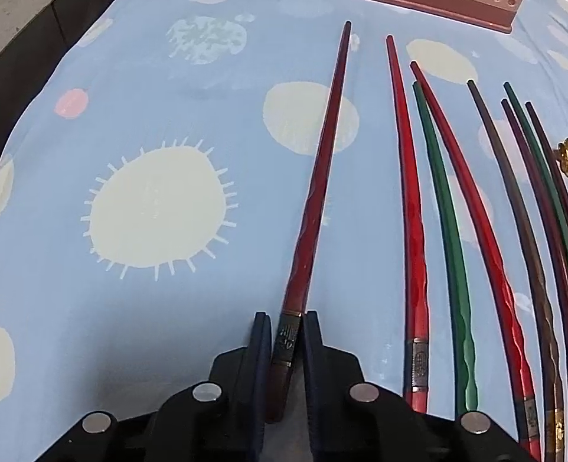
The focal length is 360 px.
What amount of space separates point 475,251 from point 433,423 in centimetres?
9.8

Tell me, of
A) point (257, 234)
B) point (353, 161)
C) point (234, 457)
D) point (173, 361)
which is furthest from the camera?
point (353, 161)

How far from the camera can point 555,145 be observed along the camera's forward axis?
7.34 inches

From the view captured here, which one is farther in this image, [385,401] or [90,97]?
[90,97]

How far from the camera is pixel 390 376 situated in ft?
0.391

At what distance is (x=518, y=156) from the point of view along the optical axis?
17.7 cm

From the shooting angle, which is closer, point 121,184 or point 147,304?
point 147,304

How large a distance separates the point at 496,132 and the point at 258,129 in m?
0.138

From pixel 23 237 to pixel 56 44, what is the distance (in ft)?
0.748

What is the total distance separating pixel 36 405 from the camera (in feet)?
0.335

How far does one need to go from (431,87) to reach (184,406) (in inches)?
8.25

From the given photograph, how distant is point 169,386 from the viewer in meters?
0.113

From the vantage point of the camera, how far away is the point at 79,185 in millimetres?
147

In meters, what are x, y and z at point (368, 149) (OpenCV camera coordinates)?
(0.040, -0.039, 0.167)

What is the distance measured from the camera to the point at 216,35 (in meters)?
0.204

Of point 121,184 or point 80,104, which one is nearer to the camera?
point 121,184

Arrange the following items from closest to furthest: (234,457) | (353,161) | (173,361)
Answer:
1. (234,457)
2. (173,361)
3. (353,161)

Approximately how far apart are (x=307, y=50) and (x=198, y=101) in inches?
3.08

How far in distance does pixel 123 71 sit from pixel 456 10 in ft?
0.904

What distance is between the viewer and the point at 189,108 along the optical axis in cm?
17.2

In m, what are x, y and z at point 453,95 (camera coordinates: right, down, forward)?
(0.105, -0.083, 0.195)

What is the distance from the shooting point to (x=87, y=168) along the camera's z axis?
0.498 feet

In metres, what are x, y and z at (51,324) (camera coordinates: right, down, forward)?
(-0.091, 0.037, 0.118)
